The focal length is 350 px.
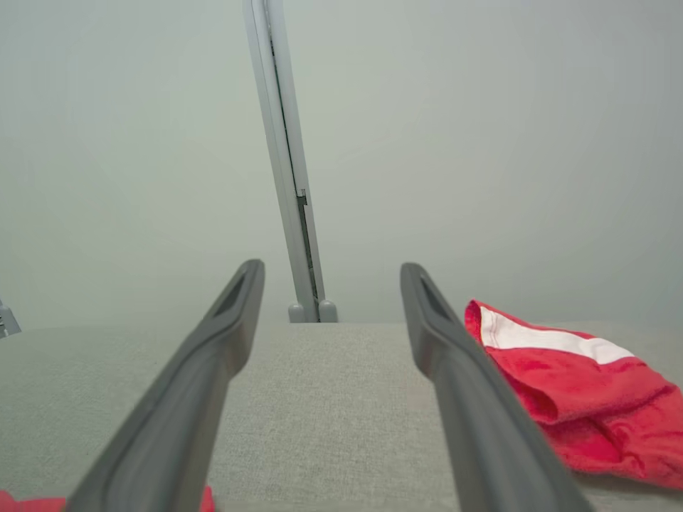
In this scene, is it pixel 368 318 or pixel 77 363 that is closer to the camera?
pixel 77 363

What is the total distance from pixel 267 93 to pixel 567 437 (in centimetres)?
68.3

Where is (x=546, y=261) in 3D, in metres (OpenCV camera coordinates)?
(0.401, 0.010, 0.691)

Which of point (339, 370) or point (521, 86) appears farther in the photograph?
point (521, 86)

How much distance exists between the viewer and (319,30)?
24.57 inches

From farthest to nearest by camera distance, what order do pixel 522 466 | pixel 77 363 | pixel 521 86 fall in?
pixel 521 86
pixel 77 363
pixel 522 466

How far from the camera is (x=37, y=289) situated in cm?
99.7

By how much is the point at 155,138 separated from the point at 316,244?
1.357 feet

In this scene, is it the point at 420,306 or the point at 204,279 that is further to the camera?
the point at 204,279

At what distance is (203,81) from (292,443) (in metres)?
0.675

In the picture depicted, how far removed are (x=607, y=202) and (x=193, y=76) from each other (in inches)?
32.14

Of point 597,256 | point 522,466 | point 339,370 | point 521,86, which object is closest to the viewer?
point 522,466

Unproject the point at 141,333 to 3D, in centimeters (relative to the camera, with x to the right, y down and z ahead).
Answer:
(-30.5, 11.8, 53.0)

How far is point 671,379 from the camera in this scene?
330 mm

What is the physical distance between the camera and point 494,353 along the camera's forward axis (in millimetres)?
308

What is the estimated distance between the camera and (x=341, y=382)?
0.366 m

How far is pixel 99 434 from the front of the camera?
328mm

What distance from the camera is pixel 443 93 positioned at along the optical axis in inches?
24.48

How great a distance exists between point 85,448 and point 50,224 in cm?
82.5

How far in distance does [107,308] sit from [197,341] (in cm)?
108.7

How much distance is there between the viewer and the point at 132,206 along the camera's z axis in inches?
32.25

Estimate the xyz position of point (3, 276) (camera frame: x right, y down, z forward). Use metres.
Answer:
(-1.016, 0.061, 1.012)

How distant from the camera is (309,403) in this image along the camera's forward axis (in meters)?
0.341
